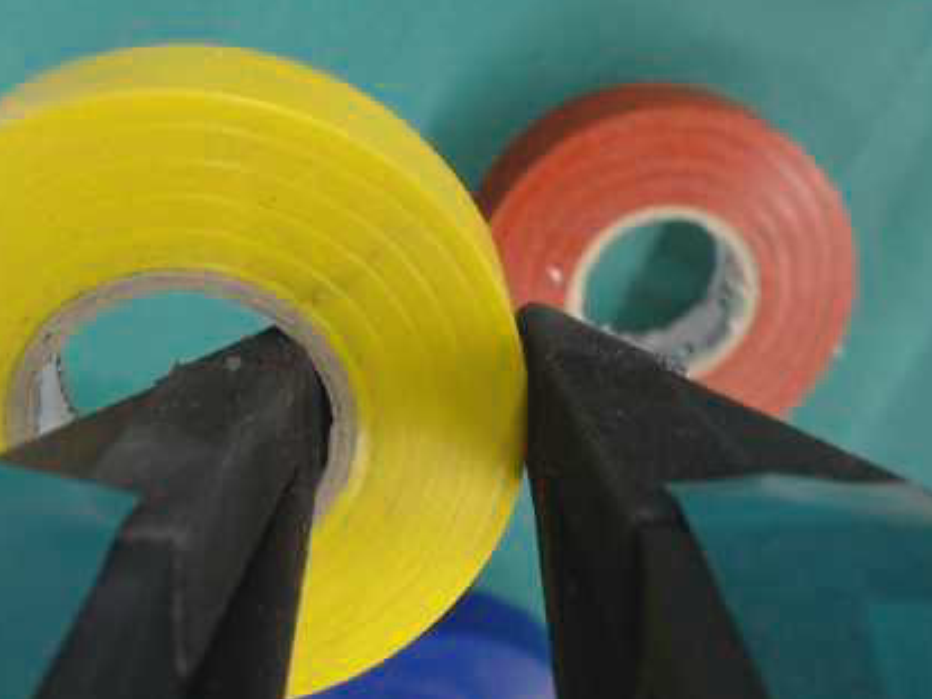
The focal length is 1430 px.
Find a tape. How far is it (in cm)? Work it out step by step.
Position in the image: (627, 158)
Edges: (506, 152), (853, 302)
Size in the image = √((853 − 506)² + (302 − 152)²) = 378 px
True size ≈ 7.3 cm
Distance = focal length × true size ÷ size in the image = 1430 × 7.3 ÷ 378 = 27.6 cm
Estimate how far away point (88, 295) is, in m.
0.135
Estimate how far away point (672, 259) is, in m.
0.289
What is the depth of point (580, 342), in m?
0.135
